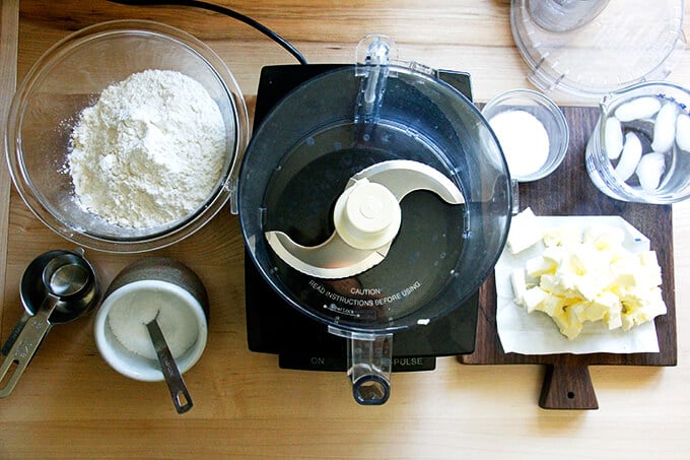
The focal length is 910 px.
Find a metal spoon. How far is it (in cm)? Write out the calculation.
Location: (169, 368)
Opposite edges: (151, 320), (186, 411)
Apparent size = √((186 − 151)² + (411 − 320)²) = 97 px
Real size ≈ 8.2 cm
Depth = focal length × real size / apparent size = 910 × 8.2 / 97 = 76.9 cm
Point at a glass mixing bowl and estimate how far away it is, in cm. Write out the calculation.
Location: (82, 89)
Opposite edges: (21, 197), (208, 47)
Apparent size = √((208 − 21)² + (197 − 47)²) = 240 px
Real size ≈ 21.2 cm
Depth = focal length × real size / apparent size = 910 × 21.2 / 240 = 80.4 cm
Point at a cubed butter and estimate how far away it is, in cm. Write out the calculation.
Location: (591, 280)
Opposite edges: (513, 272), (660, 288)
Apparent size = √((660 − 513)² + (288 − 272)²) = 148 px
Real size ≈ 12.9 cm
Depth = focal length × real size / apparent size = 910 × 12.9 / 148 = 79.3 cm
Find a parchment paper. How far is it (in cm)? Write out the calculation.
Location: (544, 326)
Opposite edges: (497, 308), (662, 275)
Apparent size = √((662 − 497)² + (308 − 275)²) = 168 px
Real size ≈ 15.1 cm
Depth = focal length × real size / apparent size = 910 × 15.1 / 168 = 81.8 cm
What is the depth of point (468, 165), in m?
0.764
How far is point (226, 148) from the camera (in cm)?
78.3
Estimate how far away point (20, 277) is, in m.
0.822
